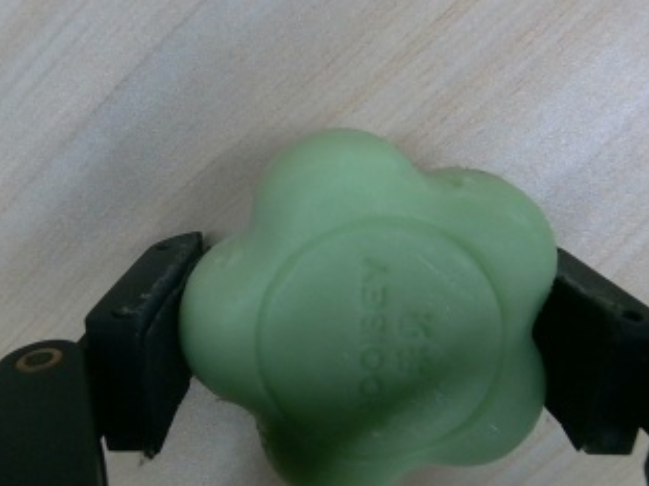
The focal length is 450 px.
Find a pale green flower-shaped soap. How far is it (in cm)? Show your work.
Position in the image: (362, 305)
Edges: (185, 294), (530, 325)
Size in pixels = √((530 - 185)² + (325 - 294)²) = 346 px
True size ≈ 5.6 cm
Distance from the camera = focal length · true size / size in pixels = 450 · 5.6 / 346 = 7.3 cm
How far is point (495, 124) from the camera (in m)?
0.10
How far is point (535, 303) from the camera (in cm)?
7.3
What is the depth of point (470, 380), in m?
0.07
